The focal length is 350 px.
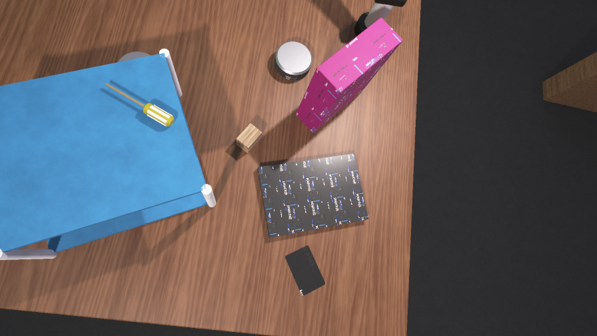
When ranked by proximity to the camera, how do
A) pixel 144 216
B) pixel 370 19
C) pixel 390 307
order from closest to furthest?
pixel 144 216 → pixel 390 307 → pixel 370 19

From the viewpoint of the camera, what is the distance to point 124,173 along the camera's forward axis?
53.4 centimetres

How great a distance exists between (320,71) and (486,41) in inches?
69.73

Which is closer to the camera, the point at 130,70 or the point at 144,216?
the point at 130,70

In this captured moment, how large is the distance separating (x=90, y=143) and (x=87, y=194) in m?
0.080

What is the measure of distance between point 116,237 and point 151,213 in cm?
7.5

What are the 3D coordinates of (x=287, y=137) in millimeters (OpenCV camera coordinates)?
(-24, -69, 766)

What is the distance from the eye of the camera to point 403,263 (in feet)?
2.448

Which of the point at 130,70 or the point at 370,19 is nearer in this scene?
the point at 130,70

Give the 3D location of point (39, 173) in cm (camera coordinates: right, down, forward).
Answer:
(-38.3, 0.8, 51.2)

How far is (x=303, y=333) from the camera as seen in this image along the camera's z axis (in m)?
0.675

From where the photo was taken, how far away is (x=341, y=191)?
0.741 meters

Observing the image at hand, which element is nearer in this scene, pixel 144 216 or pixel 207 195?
pixel 207 195

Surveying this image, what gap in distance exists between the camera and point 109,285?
2.080 ft

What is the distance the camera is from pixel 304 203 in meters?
0.720

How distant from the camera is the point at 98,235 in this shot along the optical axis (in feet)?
2.101

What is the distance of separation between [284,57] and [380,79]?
24.7 cm

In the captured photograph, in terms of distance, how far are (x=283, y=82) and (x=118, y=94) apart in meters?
0.357

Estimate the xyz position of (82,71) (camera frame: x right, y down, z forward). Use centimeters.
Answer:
(-34.9, -15.7, 55.9)

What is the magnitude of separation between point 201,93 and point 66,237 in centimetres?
38.0

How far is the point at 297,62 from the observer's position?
0.775 meters

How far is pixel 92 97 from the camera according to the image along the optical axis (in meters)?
0.552

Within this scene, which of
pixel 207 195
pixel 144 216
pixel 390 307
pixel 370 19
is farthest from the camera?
pixel 370 19
